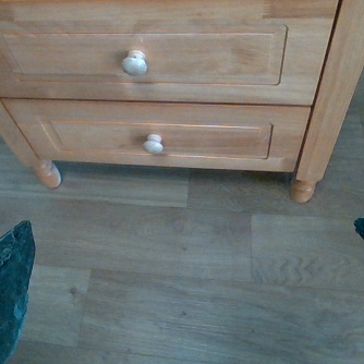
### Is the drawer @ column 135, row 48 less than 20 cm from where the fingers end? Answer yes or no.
no

